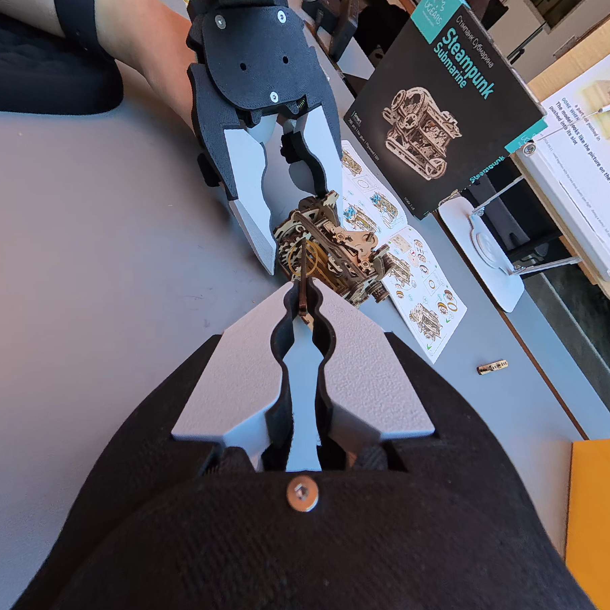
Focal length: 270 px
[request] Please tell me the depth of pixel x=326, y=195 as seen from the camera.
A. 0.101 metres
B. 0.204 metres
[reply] B
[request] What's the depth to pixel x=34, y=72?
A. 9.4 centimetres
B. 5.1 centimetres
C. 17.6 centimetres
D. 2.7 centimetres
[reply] C
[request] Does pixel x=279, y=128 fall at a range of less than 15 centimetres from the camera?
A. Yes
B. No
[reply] B
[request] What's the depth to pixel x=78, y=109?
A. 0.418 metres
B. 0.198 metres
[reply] B
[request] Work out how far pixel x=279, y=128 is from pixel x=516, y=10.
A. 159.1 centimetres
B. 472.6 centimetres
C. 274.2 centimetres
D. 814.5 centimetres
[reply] B
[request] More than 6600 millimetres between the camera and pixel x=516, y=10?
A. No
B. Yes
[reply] A
